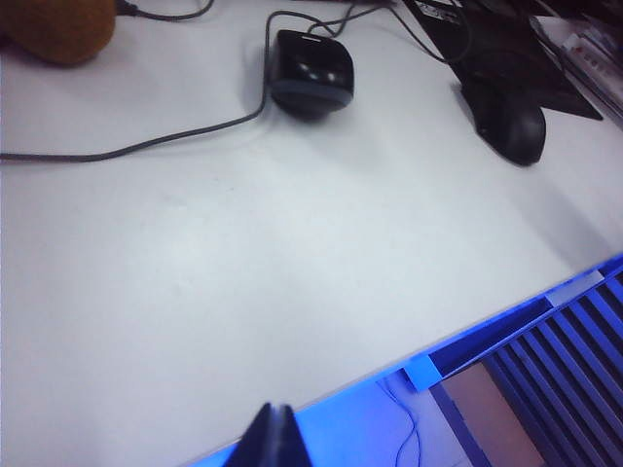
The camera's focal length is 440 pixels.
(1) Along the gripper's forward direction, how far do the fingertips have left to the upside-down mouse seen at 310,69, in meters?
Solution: around 0.221 m
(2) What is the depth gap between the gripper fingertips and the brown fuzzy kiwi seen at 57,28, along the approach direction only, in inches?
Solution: around 7.1 in
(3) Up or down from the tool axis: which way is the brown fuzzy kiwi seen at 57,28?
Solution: up
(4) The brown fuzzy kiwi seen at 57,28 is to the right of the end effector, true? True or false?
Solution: false
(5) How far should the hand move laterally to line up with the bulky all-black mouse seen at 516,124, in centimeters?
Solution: right by 18.0 cm
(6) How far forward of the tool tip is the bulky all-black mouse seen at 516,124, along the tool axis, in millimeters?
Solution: around 328 mm
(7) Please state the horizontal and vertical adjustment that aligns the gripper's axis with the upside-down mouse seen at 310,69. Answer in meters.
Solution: right by 0.001 m and up by 0.037 m
